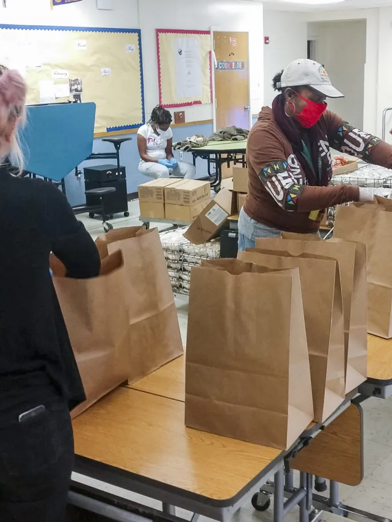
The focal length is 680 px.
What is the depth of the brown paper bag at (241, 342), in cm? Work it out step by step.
Endpoints: (251, 263), (252, 443)
Physical size ≈ 36.7 cm
Size in the image = √((252 − 251)² + (443 − 263)²) = 180 px
Depth = focal length × physical size / size in the image = 680 × 36.7 / 180 = 138.6 cm
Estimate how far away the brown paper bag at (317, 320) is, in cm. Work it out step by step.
Endpoints: (241, 251), (322, 422)
Physical size ≈ 40.7 cm
Size in the image = √((322 − 241)² + (422 − 251)²) = 189 px
Depth = focal length × physical size / size in the image = 680 × 40.7 / 189 = 146.4 cm
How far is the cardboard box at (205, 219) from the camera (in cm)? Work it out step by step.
Endpoints: (223, 207), (192, 243)
Physical size ≈ 30.1 cm
Size in the image = √((223 − 192)² + (243 − 207)²) = 48 px
Depth = focal length × physical size / size in the image = 680 × 30.1 / 48 = 426.4 cm
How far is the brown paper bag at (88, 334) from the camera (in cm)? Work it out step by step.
Endpoints: (51, 254), (74, 417)
Physical size ≈ 38.1 cm
Size in the image = √((74 − 51)² + (417 − 254)²) = 165 px
Depth = focal length × physical size / size in the image = 680 × 38.1 / 165 = 157.0 cm
